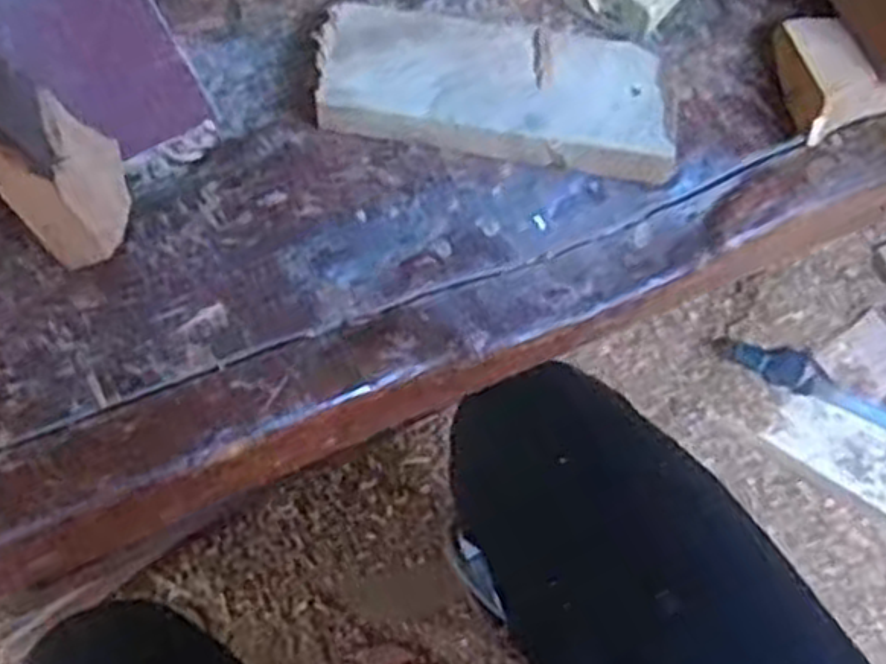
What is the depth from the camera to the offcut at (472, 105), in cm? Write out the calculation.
Opposite edges: (316, 60), (671, 119)
Actual size parallel to the image plane ≈ 10.4 cm
Size in the image = sqrt((671 - 316)^2 + (119 - 60)^2) = 360 px
Focal length ≈ 1070 px
Depth = focal length * actual size / size in the image = 1070 * 10.4 / 360 = 30.9 cm
